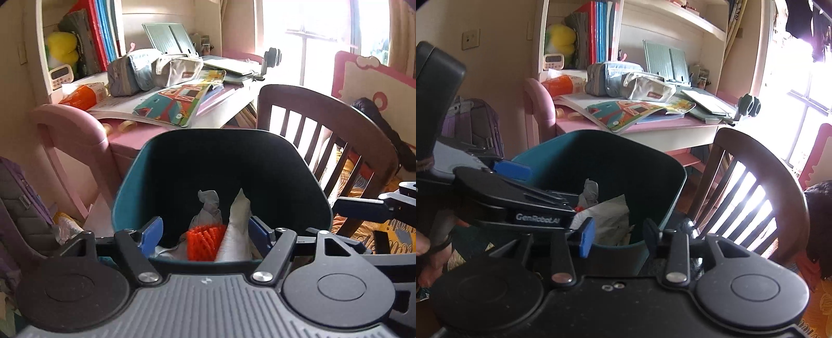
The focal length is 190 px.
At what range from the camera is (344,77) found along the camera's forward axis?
838 millimetres

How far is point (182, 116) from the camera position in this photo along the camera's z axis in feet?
1.139

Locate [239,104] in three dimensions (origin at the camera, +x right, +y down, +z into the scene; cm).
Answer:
(11.3, -22.9, 62.8)

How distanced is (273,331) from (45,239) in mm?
679

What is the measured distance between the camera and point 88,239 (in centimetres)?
8.0

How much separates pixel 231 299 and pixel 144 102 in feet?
1.293

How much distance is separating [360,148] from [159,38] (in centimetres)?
88.9

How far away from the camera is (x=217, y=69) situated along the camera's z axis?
2.131 feet

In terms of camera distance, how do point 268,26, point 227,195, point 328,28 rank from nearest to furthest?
point 227,195, point 268,26, point 328,28

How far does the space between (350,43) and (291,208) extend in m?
1.324

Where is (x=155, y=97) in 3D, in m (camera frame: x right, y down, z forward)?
(-0.107, -0.159, 0.382)

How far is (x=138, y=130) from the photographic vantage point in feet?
1.054

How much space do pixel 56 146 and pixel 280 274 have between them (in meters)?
0.721

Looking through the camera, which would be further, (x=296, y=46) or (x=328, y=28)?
(x=296, y=46)

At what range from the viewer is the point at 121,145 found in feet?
0.965

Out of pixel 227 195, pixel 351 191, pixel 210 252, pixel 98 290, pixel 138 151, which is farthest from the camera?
pixel 351 191

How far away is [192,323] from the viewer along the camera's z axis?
1.60 inches

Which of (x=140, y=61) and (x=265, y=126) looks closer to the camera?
(x=140, y=61)

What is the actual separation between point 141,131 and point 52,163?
520mm

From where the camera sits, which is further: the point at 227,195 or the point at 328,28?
the point at 328,28

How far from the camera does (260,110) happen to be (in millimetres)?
583

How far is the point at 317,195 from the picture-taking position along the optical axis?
20.0 centimetres

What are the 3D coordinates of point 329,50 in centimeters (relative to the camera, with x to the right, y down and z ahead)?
(174.4, -172.6, 195.3)
